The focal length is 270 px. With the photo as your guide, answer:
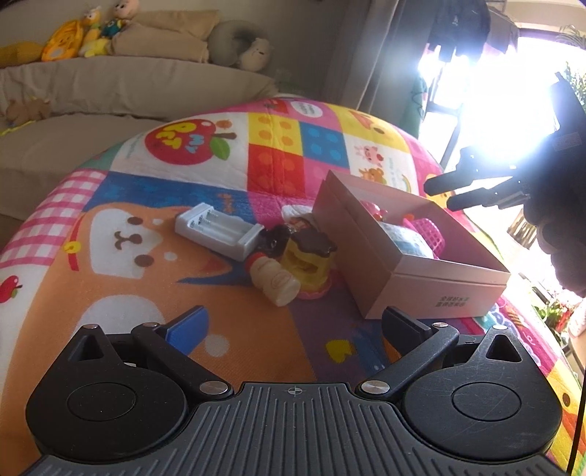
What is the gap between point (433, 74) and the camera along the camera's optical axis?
83.74 inches

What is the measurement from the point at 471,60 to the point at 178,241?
7.072 ft

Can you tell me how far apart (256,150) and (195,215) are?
0.209 m

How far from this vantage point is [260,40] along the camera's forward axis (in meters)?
1.012

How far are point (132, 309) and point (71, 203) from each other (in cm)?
16.8

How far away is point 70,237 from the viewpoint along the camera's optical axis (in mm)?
185

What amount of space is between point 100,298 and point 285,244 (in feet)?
0.544

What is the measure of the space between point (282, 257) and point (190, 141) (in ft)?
0.856

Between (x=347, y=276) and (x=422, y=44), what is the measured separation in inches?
50.54

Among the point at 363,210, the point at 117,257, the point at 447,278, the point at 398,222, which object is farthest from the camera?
the point at 398,222

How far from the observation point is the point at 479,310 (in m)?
0.269

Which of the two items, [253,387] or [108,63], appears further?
[108,63]

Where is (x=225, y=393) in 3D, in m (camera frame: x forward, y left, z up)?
(0.060, 0.017, -0.038)

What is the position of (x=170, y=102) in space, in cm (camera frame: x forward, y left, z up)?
(94.7, 50.9, 57.9)

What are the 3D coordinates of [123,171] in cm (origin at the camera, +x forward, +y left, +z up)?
(30.7, 22.8, 9.4)

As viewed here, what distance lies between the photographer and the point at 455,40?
1.242 metres

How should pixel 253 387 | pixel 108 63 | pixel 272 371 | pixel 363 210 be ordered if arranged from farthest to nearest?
1. pixel 108 63
2. pixel 363 210
3. pixel 272 371
4. pixel 253 387

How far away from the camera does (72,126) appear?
2.214ft

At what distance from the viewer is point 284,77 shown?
3.927 ft

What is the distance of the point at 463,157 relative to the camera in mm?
211

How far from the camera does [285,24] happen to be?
1042mm

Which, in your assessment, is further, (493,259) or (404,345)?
(493,259)

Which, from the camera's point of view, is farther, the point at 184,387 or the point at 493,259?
the point at 493,259
